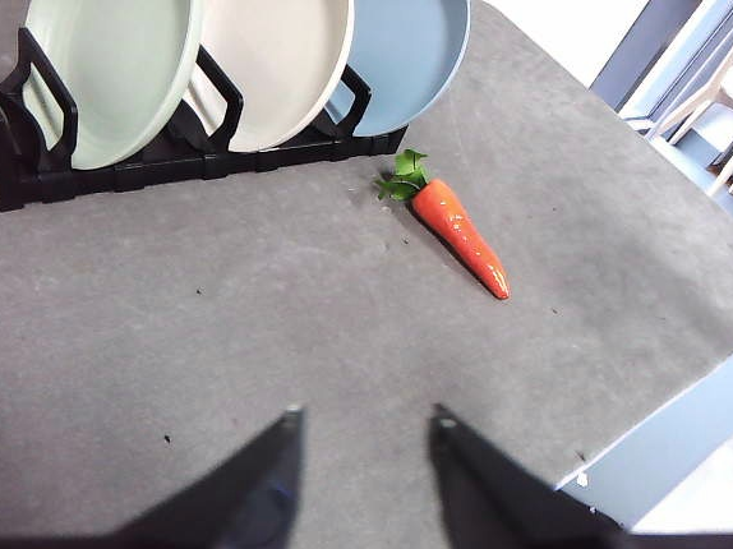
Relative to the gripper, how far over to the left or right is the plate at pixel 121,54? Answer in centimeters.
left 18.7 cm

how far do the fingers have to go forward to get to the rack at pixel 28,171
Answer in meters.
0.313 m

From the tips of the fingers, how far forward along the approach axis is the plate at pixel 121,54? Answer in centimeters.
36.7 cm

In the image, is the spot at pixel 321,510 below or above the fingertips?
below

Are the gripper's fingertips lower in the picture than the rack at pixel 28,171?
yes

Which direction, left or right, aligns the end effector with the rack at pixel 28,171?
left

